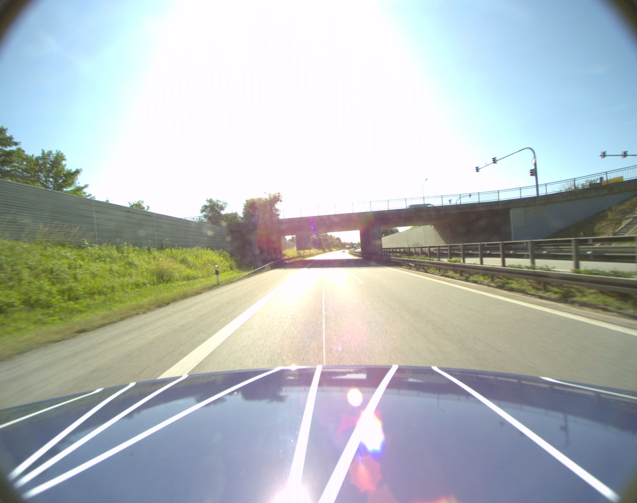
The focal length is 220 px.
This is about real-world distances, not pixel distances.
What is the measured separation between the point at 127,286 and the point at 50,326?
400 cm

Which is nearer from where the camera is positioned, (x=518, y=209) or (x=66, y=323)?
(x=66, y=323)

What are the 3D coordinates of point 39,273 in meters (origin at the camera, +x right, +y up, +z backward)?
(-9.83, -0.69, -7.83)

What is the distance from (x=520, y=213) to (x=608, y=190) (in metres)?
6.46

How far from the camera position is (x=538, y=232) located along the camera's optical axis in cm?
2534

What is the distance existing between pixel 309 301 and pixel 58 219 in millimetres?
12426

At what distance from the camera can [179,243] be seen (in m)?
18.4

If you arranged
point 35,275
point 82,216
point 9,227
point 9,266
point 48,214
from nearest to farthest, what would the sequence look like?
point 9,266
point 35,275
point 9,227
point 48,214
point 82,216

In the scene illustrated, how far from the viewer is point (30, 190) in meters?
9.38

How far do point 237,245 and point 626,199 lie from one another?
40951 millimetres

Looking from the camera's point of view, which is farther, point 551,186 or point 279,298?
point 551,186

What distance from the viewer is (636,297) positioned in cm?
436

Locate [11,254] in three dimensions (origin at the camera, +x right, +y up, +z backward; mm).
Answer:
(-10641, -18, -7711)

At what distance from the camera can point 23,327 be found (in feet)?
19.6

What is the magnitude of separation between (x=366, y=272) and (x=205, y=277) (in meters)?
11.5

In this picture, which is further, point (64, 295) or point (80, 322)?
point (64, 295)

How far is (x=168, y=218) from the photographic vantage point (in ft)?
56.8

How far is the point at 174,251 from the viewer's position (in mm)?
16304

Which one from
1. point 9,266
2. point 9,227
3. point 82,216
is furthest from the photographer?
point 82,216

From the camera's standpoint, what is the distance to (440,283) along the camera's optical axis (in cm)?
1045

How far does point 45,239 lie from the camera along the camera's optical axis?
9.75 m

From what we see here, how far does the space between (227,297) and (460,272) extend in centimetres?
986

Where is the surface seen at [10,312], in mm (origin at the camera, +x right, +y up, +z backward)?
(-8594, -1612, -6215)
